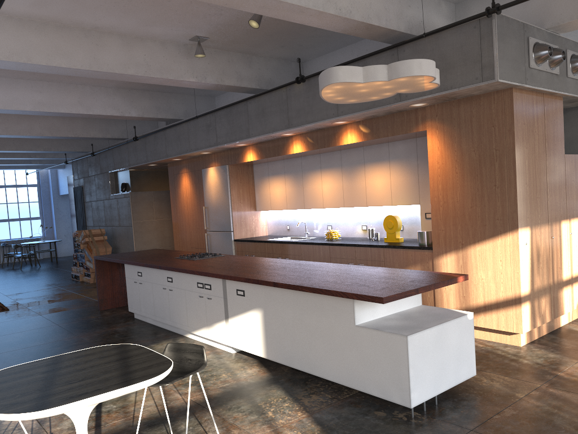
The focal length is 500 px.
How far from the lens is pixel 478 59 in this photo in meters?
4.82

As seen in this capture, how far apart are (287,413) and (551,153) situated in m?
4.08

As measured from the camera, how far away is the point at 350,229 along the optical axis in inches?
321

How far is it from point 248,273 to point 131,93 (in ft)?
18.5

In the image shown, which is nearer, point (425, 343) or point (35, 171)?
point (425, 343)

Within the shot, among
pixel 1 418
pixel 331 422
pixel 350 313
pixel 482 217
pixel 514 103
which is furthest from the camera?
pixel 482 217

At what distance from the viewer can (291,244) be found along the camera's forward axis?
26.5ft

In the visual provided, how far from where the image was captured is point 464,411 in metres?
3.88

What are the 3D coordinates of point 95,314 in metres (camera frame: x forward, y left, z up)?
(8.48, 3.65, -1.47)

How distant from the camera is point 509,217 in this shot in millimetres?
5234

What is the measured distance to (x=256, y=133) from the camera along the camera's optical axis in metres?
7.71

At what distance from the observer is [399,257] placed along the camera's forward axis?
6.41 metres

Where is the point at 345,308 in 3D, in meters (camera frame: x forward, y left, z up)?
(4.19, -0.30, -0.68)

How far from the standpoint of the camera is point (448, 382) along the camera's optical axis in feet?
13.3

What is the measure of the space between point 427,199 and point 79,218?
1177 cm

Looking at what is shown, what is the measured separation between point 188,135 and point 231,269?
4.43 meters

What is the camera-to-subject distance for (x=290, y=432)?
3.72 metres

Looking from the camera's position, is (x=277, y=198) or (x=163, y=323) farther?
(x=277, y=198)

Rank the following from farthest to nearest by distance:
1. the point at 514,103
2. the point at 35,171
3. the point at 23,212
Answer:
the point at 23,212
the point at 35,171
the point at 514,103

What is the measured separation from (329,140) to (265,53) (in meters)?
1.76

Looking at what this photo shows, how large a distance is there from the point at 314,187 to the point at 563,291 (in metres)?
4.09

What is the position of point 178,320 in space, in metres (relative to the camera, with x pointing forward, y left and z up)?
(6.66, 1.75, -1.23)

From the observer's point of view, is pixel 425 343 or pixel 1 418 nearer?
pixel 1 418
